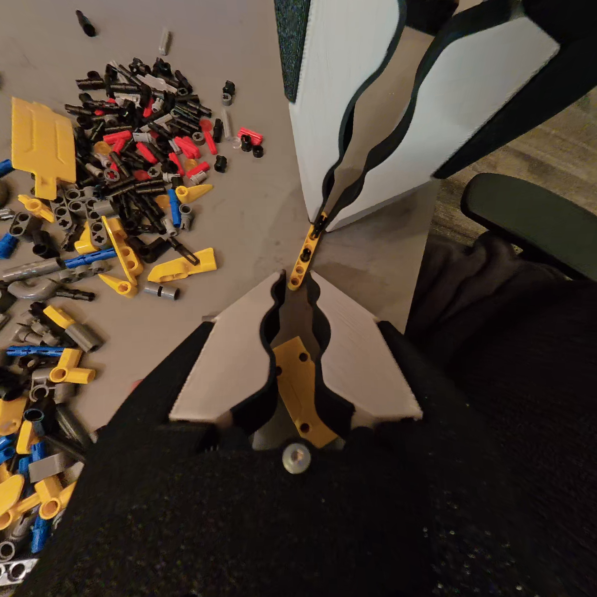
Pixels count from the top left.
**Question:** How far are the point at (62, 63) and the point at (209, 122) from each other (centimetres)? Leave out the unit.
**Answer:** 10.6

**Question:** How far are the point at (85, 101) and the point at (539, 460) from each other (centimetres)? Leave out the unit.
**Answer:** 34.9

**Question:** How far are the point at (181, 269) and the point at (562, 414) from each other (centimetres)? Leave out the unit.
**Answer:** 23.9

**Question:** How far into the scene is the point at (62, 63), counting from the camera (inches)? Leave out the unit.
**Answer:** 6.7

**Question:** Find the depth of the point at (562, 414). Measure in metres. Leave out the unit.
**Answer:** 0.149

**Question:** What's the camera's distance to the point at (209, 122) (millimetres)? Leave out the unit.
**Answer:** 175

